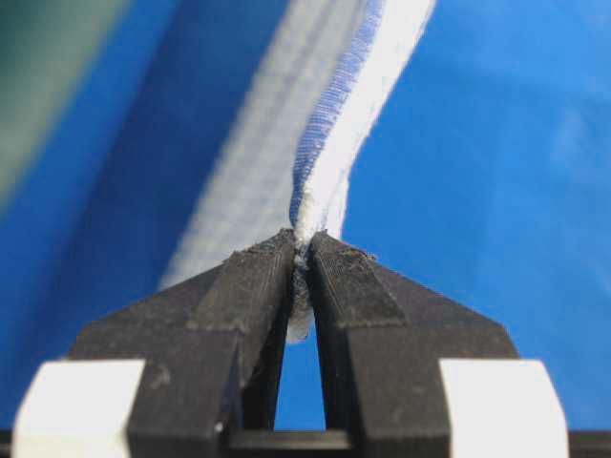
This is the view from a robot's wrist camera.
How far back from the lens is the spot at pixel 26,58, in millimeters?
Depth: 412mm.
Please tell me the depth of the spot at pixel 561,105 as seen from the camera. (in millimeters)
Somewhere near 359mm.
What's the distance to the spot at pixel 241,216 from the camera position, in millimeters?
Somewhere near 354mm.
